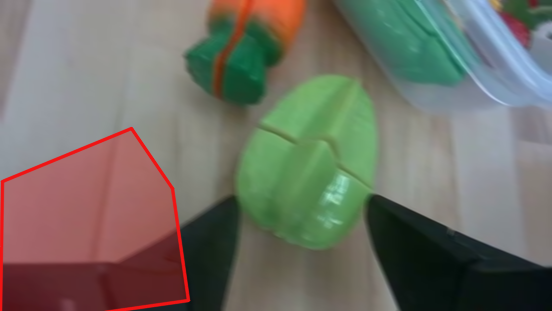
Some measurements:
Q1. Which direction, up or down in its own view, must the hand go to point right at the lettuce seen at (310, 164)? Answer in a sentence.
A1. Nudge it up.

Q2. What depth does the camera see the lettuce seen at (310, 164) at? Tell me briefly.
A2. Roughly 9.7 cm from the viewpoint.

